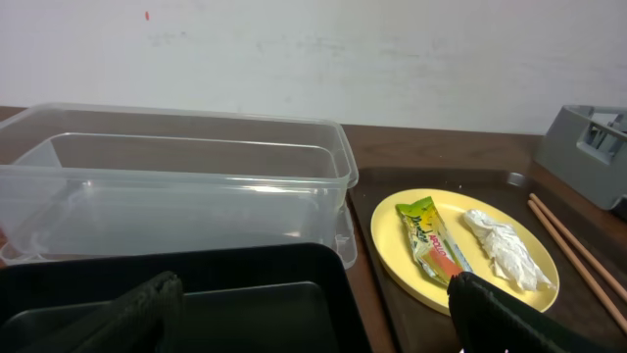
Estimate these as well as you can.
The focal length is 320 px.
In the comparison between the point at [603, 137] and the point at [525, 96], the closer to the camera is the point at [603, 137].
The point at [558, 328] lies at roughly 60 millimetres from the camera.
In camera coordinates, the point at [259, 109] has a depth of 583 millimetres.
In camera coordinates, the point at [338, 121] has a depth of 609 millimetres.
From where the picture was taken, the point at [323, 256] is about 275 millimetres away.
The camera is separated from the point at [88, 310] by 245 millimetres.
